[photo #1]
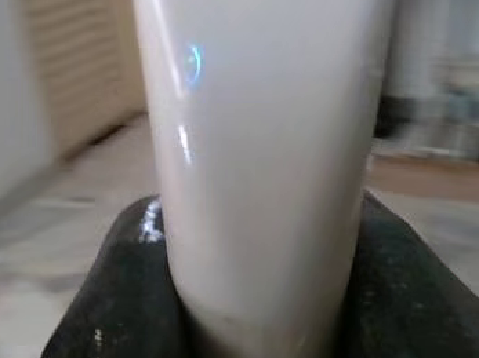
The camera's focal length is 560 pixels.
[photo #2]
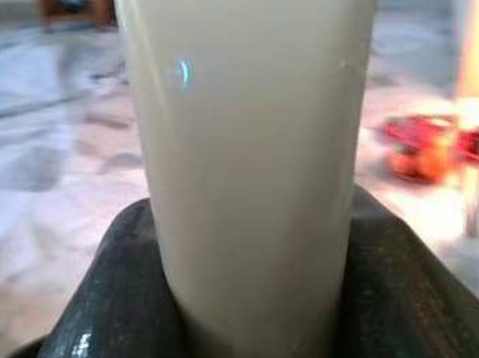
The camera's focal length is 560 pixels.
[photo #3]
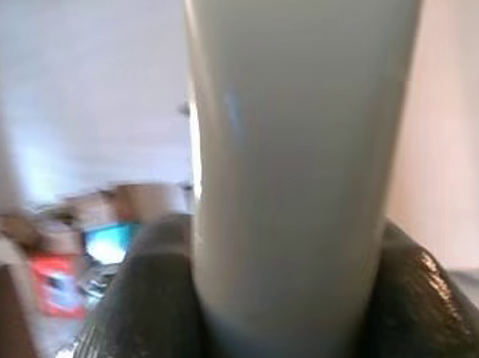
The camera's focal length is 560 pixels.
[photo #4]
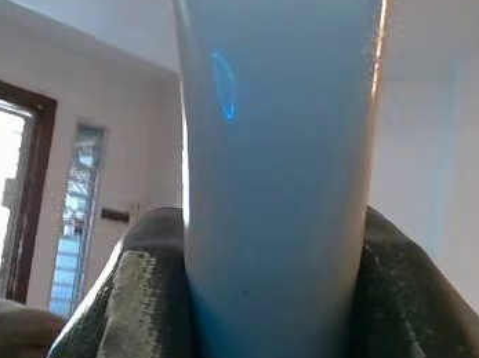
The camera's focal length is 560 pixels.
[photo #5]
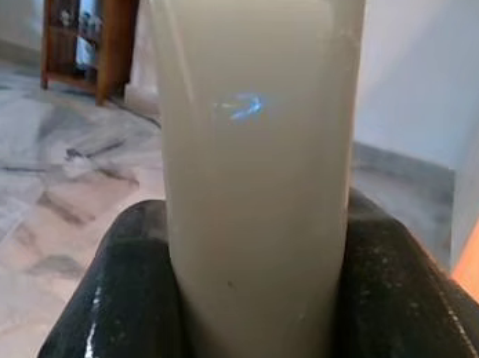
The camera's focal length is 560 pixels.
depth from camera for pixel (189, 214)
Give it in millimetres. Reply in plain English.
Maybe 61 millimeters.
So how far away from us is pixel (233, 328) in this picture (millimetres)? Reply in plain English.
62 millimeters from the camera.
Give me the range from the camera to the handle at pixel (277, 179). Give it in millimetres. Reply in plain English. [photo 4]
It's about 61 millimeters away.
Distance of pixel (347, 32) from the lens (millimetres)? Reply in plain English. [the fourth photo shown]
64 millimeters from the camera.
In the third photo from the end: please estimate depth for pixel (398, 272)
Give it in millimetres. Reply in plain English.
Approximately 63 millimeters.
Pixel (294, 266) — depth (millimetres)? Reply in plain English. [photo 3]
It's roughly 59 millimeters from the lens.
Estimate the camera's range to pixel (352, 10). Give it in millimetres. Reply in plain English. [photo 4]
Close to 64 millimeters.
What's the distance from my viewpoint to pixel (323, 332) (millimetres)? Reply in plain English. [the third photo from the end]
I'd say 63 millimeters.
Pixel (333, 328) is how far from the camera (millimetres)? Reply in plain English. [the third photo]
About 63 millimeters from the camera.
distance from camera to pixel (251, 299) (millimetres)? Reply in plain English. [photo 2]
60 millimeters.
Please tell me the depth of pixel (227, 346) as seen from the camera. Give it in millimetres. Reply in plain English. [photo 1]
Close to 63 millimeters.
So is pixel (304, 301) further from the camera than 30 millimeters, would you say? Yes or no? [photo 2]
Yes
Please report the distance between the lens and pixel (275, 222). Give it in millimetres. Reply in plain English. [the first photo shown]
It's 56 millimeters away.
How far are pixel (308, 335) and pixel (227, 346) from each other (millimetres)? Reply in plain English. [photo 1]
About 9 millimeters apart.
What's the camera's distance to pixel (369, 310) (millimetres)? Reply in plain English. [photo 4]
Depth: 61 millimeters.
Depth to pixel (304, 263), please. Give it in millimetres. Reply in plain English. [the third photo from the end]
59 millimeters or so.
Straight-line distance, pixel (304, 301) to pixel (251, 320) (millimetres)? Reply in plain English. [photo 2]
roughly 6 millimeters
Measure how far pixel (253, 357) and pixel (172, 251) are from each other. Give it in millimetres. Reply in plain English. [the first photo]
approx 15 millimeters
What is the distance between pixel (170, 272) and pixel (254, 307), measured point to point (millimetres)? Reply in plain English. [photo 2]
Estimated: 11 millimeters.
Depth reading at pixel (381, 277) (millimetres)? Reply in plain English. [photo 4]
That's 62 millimeters.
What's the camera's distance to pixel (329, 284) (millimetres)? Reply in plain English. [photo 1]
It's roughly 61 millimeters from the lens.
